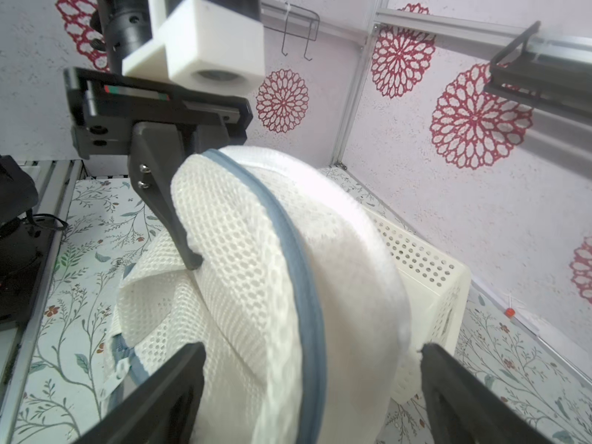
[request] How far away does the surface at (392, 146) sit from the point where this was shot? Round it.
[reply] about 72 centimetres
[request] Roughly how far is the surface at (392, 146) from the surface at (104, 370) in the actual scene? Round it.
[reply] about 76 centimetres
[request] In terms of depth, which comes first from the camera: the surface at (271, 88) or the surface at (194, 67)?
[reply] the surface at (194, 67)
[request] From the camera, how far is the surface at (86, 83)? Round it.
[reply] about 13 centimetres
